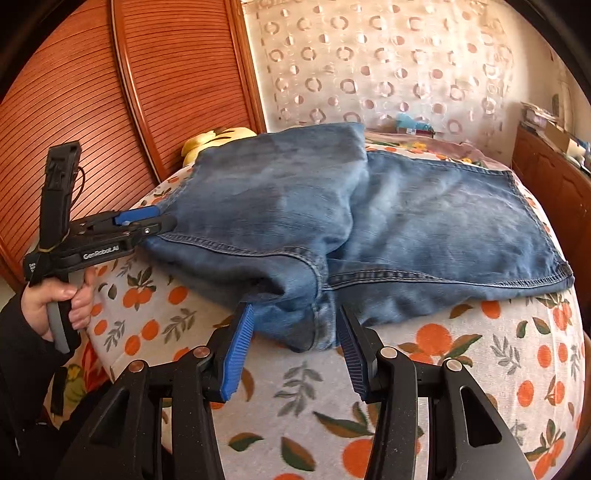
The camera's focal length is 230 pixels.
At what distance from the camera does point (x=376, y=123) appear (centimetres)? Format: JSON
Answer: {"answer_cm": 169.1}
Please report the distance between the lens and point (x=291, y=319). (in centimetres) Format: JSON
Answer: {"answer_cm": 14.0}
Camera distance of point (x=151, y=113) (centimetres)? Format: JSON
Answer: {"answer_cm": 61.8}
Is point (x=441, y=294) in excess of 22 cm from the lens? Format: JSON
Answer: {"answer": false}
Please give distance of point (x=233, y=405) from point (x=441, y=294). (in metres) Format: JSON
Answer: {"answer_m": 0.167}
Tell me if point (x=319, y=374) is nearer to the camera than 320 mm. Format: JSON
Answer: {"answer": true}
